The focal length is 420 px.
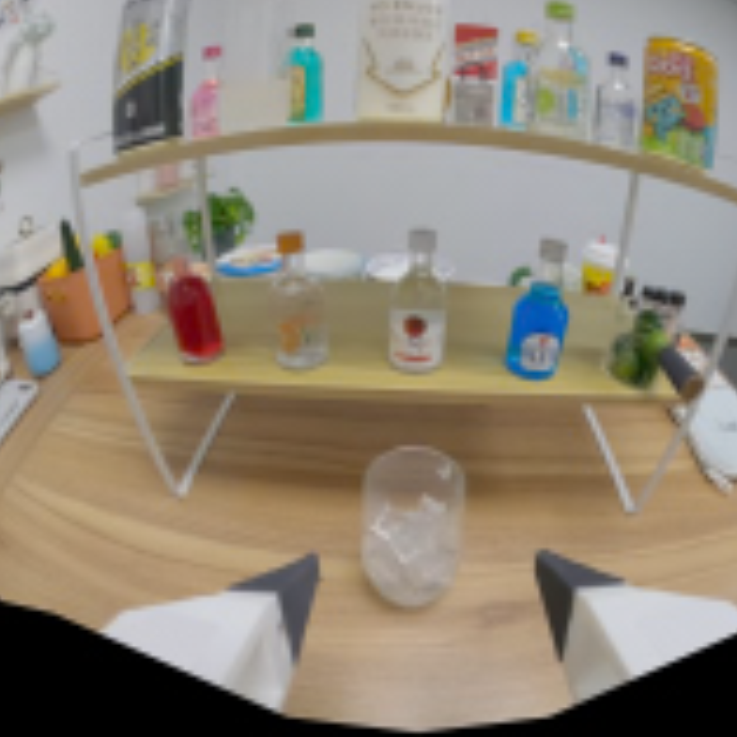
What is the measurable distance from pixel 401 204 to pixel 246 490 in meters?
1.81

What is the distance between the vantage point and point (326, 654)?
0.26 meters

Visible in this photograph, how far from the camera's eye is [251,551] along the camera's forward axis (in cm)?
34.2

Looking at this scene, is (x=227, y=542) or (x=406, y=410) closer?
(x=227, y=542)

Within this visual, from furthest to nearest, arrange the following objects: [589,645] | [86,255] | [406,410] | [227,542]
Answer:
1. [406,410]
2. [227,542]
3. [86,255]
4. [589,645]

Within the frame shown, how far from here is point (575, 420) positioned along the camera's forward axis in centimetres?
47.4

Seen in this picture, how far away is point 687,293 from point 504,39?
1837mm

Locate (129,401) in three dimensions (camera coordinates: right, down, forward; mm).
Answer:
(-210, 29, 312)

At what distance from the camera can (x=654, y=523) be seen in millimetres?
326

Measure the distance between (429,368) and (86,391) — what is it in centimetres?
57.1

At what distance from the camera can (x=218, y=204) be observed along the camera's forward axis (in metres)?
1.34

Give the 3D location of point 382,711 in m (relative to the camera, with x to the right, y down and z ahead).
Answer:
(0.000, 0.246, 0.216)

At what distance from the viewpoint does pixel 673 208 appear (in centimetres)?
168.6

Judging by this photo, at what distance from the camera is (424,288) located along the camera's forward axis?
0.849 feet

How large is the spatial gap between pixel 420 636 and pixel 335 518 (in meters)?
0.14

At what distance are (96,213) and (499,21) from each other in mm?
1897

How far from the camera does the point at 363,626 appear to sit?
280 millimetres

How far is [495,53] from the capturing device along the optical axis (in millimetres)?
1434

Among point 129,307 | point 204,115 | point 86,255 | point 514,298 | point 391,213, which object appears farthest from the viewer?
point 391,213

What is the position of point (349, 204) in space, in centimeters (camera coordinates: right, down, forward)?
(-11.0, -82.3, 195.1)

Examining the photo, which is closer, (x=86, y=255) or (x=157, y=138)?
(x=157, y=138)

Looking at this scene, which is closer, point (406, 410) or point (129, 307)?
point (406, 410)

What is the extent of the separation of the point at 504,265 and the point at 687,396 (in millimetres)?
1977
